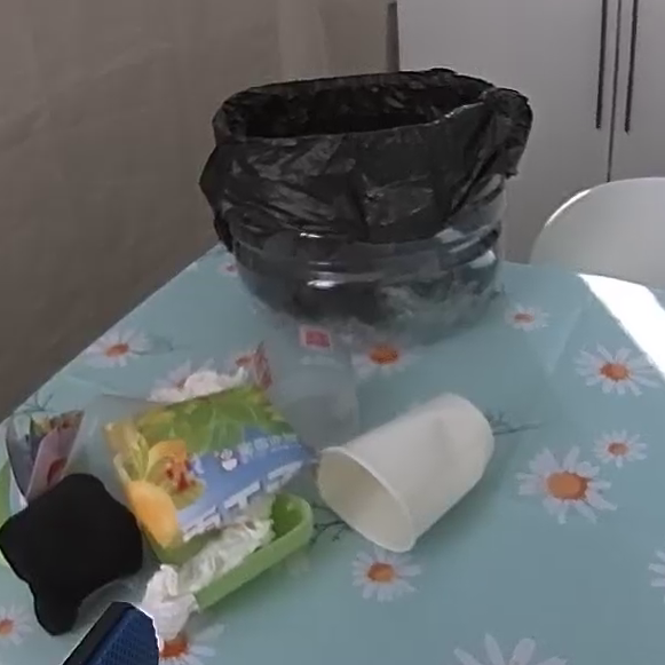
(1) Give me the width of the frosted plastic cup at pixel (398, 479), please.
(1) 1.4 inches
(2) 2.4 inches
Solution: (2) 2.4 inches
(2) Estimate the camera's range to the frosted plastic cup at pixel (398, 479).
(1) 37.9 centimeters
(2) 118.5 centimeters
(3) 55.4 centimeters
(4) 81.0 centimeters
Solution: (1) 37.9 centimeters
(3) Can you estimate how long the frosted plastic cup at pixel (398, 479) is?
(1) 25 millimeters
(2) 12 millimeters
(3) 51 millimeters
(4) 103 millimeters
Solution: (4) 103 millimeters
